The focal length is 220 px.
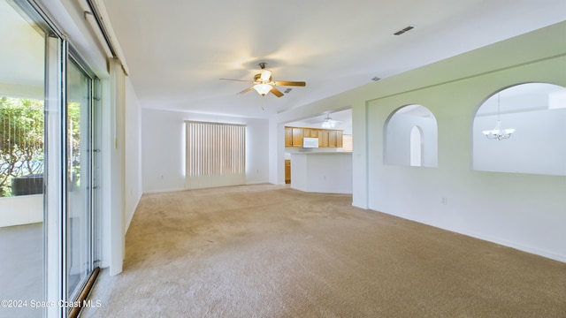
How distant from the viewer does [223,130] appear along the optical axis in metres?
7.19

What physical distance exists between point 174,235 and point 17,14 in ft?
8.66

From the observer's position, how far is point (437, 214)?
11.2 feet

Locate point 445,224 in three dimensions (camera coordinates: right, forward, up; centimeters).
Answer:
(248, 332, -101)

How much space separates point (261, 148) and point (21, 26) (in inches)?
273

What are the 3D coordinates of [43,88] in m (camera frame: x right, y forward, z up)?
(-1.47, 1.34, 0.43)

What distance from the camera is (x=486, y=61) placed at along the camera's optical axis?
2785 mm

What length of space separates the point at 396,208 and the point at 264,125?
5.41 meters

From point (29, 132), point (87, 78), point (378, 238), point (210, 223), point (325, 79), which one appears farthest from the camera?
point (325, 79)

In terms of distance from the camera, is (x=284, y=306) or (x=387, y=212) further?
(x=387, y=212)

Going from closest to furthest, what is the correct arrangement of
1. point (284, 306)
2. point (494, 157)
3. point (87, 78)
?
point (284, 306), point (87, 78), point (494, 157)

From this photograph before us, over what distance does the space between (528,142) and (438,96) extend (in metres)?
3.91

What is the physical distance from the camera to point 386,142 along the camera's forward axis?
424cm

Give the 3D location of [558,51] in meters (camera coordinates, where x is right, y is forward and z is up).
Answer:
(2.89, 2.28, 1.13)

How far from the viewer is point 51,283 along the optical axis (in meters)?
1.36

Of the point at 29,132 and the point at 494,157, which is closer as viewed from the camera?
the point at 29,132

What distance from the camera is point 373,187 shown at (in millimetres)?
4410

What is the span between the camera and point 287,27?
2.44 meters

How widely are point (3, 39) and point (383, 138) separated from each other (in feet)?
15.0

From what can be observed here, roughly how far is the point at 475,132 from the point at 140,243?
331 inches

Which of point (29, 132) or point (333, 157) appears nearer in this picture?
point (29, 132)

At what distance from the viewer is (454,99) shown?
10.4 ft

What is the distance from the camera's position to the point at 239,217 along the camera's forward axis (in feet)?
12.7
